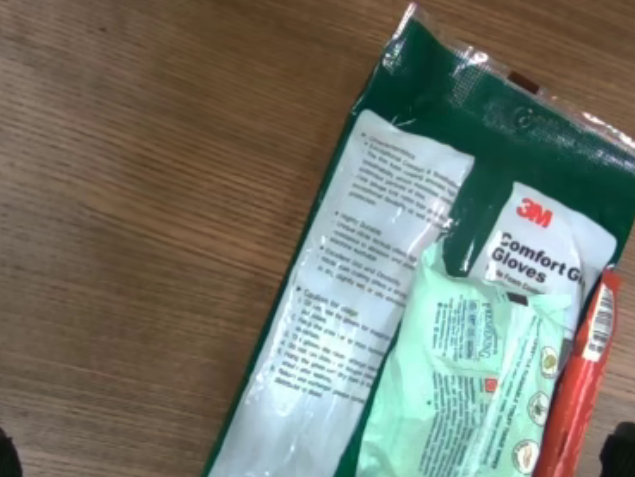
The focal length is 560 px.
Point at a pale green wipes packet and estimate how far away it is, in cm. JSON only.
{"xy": [450, 448], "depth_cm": 19.9}
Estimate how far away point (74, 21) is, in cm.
21.9
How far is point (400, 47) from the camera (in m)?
0.23
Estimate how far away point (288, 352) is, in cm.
21.7
